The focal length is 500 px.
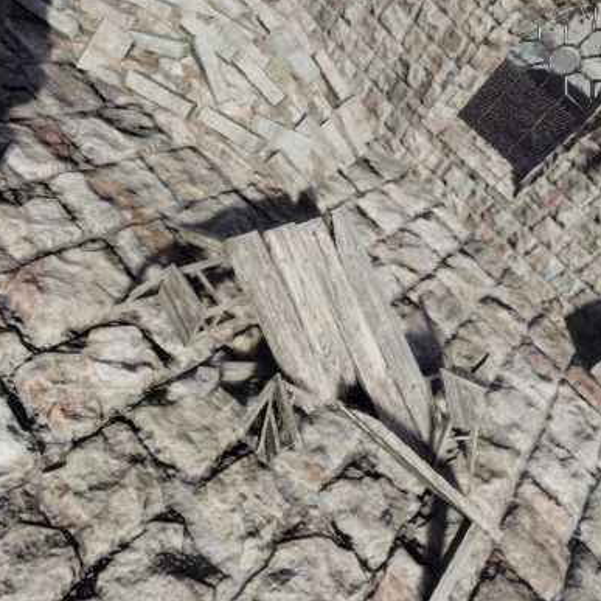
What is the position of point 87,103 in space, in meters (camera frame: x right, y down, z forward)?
(-2.60, -2.44, 6.09)

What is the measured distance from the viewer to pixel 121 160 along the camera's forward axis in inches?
231

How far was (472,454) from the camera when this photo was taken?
558 cm

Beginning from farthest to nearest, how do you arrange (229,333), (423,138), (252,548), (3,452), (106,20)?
(423,138)
(106,20)
(229,333)
(252,548)
(3,452)

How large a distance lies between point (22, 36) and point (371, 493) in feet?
22.1

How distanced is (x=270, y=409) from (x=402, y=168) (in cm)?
578

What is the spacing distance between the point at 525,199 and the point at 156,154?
5.69 m

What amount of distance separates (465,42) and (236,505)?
23.4ft

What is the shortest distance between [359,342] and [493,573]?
2.59 meters

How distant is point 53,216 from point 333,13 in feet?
20.3

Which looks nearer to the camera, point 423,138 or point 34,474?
point 34,474

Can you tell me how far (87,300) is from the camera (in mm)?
4793

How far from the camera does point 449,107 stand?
8002 millimetres

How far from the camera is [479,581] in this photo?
4925 mm

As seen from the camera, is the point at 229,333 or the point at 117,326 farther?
the point at 229,333

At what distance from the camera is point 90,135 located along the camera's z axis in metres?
5.84

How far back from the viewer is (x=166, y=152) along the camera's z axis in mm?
6267

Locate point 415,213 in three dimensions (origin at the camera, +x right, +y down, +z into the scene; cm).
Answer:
(194, -148, 811)

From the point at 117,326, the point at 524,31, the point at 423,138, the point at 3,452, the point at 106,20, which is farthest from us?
the point at 423,138

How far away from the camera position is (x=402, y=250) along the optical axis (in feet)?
24.2

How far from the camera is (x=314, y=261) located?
5129 millimetres

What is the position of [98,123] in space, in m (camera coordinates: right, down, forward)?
(-2.42, -2.16, 6.00)

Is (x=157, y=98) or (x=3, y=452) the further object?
(x=157, y=98)
